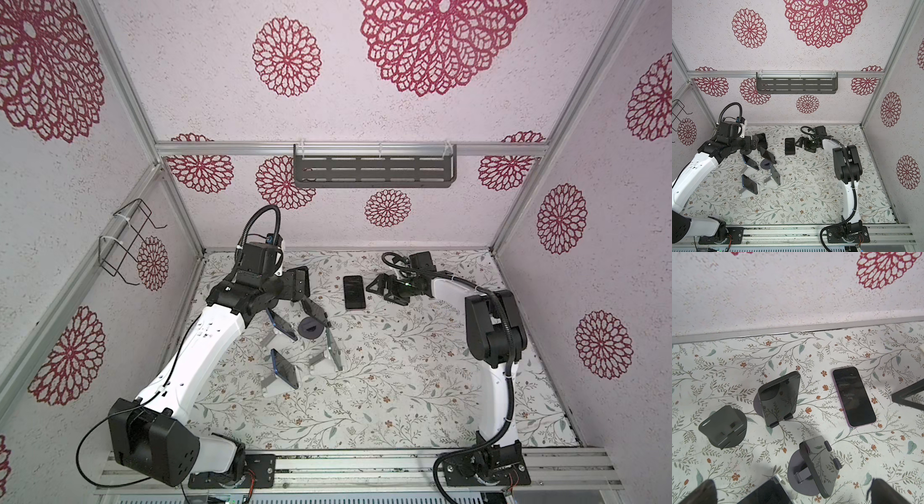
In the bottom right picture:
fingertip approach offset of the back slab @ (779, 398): 18.9 cm
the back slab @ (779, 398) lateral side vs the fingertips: left
